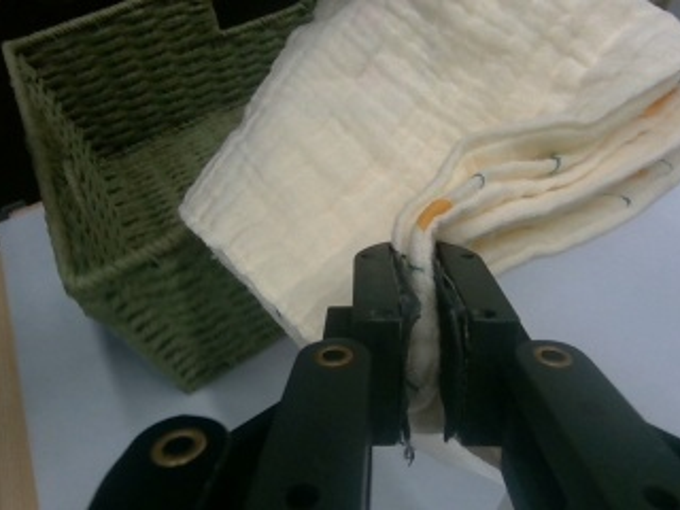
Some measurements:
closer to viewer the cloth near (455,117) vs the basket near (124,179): cloth
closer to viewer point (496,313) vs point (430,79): point (496,313)
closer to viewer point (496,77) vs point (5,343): point (496,77)
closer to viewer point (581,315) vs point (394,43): point (394,43)
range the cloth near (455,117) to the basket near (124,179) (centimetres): 34.1
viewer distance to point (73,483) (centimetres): 26.0
